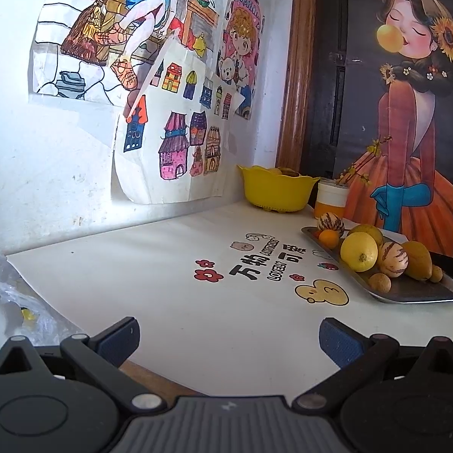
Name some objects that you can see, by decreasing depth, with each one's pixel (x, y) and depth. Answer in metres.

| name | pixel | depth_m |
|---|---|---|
| yellow plastic basket | [268, 190] | 0.655 |
| colorful house drawing | [212, 153] | 0.552 |
| colorful house drawing | [197, 168] | 0.497 |
| striped pepino melon | [329, 221] | 0.485 |
| colorful house drawing | [205, 98] | 0.466 |
| colorful house drawing | [198, 124] | 0.463 |
| orange fruit | [330, 239] | 0.444 |
| colorful house drawing | [172, 152] | 0.428 |
| yellow round fruit | [372, 230] | 0.421 |
| colorful house drawing | [191, 80] | 0.405 |
| colorful house drawing | [171, 82] | 0.366 |
| yellow round fruit | [359, 250] | 0.342 |
| colorful house drawing | [136, 122] | 0.334 |
| small brown fruit | [380, 282] | 0.291 |

